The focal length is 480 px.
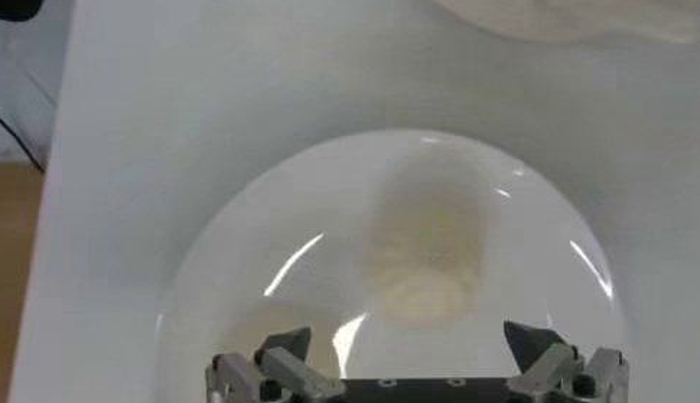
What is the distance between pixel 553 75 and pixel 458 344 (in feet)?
0.663

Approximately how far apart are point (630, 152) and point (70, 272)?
1.270 feet

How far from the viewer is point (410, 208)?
1.015ft

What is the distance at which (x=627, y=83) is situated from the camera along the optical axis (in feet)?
1.117

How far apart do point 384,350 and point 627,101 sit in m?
0.254

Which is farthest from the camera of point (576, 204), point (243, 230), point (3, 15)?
point (3, 15)

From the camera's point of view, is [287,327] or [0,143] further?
[0,143]

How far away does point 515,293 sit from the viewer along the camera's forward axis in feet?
1.056

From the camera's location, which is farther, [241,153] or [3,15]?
[3,15]

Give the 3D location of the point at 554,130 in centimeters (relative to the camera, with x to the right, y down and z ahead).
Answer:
(14.8, -5.1, 33.3)

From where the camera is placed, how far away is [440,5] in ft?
1.066

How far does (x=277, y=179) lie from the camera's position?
0.948ft

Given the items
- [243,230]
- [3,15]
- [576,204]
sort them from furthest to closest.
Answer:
[3,15]
[576,204]
[243,230]

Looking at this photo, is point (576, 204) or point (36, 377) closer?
point (36, 377)

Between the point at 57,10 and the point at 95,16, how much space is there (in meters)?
0.591

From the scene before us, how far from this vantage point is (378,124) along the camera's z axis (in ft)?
1.046

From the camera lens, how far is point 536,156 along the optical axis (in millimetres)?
331

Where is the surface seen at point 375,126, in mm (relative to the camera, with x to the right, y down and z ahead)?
(18, -49, 319)

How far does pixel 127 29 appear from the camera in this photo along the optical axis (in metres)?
0.302

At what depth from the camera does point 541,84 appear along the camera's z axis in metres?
0.333

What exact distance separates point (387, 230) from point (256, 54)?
0.457ft

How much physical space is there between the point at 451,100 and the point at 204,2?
0.169 metres

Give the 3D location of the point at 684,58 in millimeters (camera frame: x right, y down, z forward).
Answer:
(256, -110, 346)
